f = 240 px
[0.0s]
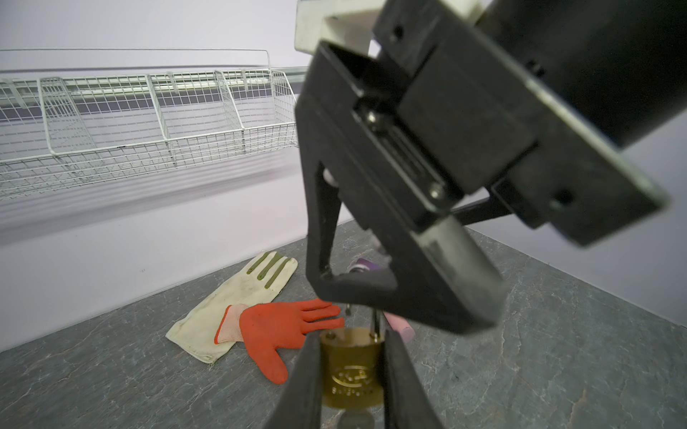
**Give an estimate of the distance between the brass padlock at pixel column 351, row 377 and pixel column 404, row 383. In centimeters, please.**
1.5 cm

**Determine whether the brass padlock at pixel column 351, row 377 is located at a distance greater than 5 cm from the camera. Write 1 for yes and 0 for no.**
1

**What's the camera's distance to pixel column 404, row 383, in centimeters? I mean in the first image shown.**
6.7 cm

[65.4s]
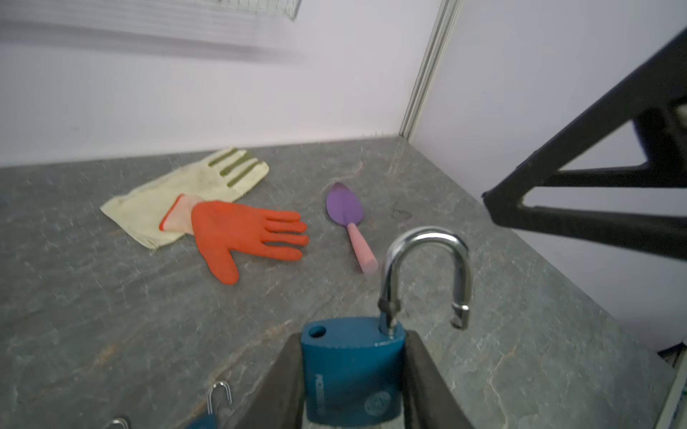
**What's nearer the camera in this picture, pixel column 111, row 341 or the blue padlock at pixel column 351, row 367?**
the blue padlock at pixel column 351, row 367

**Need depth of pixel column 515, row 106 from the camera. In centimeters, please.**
54.1 cm

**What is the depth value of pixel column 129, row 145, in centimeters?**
47.7 cm

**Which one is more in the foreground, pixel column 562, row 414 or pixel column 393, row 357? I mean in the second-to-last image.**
pixel column 393, row 357

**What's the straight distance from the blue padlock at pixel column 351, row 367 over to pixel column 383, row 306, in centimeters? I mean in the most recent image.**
2.2 cm

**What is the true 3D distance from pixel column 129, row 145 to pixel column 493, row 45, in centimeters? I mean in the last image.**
81.3 cm

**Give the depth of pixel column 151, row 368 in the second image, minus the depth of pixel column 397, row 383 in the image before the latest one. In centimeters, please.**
18.0 cm

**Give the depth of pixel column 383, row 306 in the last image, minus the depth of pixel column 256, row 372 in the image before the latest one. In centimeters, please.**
-27.5 cm

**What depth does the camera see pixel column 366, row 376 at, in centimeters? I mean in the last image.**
8.3 cm

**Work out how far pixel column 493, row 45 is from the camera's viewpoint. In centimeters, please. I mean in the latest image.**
56.0 cm

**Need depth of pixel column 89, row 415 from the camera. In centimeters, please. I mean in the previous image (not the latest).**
32.8 cm

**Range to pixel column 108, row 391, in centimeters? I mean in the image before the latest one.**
35.3 cm

